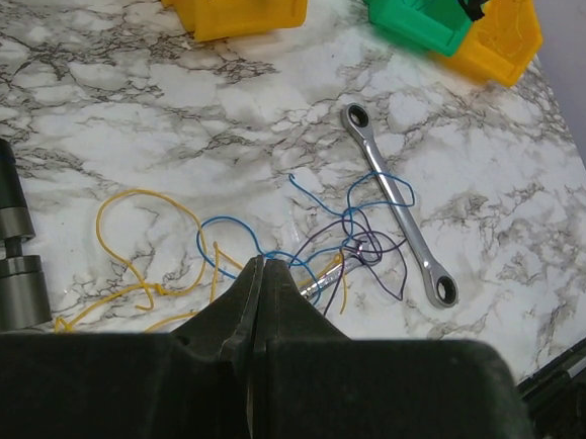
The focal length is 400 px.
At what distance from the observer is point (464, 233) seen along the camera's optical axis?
1.514ft

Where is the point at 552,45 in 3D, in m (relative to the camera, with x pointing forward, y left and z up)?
(0.698, -0.455, 0.307)

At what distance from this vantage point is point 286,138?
1.222 feet

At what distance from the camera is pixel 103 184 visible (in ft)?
0.917

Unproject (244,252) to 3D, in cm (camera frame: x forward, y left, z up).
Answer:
(31.9, 3.9, -2.6)

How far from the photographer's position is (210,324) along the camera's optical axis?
8.4cm

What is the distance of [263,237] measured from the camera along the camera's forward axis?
1.086 feet

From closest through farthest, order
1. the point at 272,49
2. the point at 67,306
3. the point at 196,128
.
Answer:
the point at 67,306, the point at 196,128, the point at 272,49

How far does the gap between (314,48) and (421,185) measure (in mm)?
191

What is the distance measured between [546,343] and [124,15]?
570 millimetres

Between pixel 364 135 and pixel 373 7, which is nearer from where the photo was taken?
pixel 364 135

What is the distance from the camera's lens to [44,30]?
289 millimetres

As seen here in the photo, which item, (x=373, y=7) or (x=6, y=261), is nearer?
(x=6, y=261)

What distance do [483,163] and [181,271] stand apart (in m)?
0.419

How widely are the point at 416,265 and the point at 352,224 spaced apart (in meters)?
0.086

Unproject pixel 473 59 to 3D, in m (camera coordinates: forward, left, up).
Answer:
(0.514, -0.233, 0.208)

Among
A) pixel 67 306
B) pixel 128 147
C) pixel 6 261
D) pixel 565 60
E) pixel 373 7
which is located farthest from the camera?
pixel 565 60

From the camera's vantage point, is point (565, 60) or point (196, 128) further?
point (565, 60)

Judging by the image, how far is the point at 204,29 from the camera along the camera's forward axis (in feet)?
1.075

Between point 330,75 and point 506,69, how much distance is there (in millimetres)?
281

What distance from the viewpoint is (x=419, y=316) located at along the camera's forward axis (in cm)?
39.2

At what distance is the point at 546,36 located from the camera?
2.311 feet

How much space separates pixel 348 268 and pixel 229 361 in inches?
12.42
